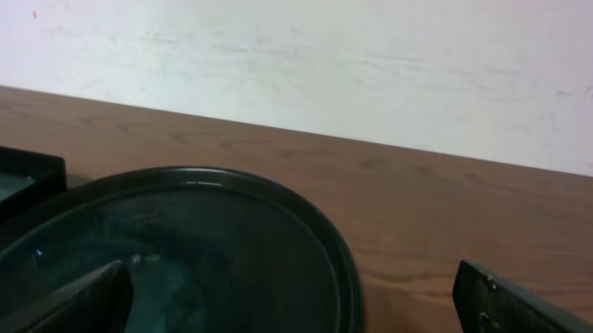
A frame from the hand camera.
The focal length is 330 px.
distance camera to the spot at (371, 286) (centimetres) = 31.2
which farther the spot at (13, 80) vs the spot at (468, 83) = spot at (13, 80)
the spot at (275, 281) camera distance (centimetres) = 30.5
range to the spot at (332, 202) (centimetres) = 43.0
the spot at (485, 88) vs the spot at (406, 332) farther = spot at (485, 88)
